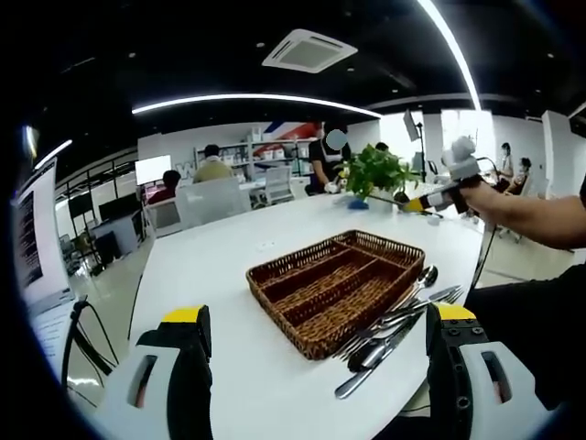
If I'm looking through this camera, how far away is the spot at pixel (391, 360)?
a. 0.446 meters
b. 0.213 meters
b
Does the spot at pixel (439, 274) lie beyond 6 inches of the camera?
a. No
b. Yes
b
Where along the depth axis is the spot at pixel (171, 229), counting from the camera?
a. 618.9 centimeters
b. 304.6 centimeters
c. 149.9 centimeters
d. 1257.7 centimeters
c
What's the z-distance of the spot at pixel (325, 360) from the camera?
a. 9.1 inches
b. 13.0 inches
a
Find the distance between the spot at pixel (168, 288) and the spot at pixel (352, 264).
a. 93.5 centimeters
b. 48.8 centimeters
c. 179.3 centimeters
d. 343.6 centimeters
b
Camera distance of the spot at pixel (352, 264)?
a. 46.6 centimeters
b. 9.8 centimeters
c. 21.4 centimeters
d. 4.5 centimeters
a
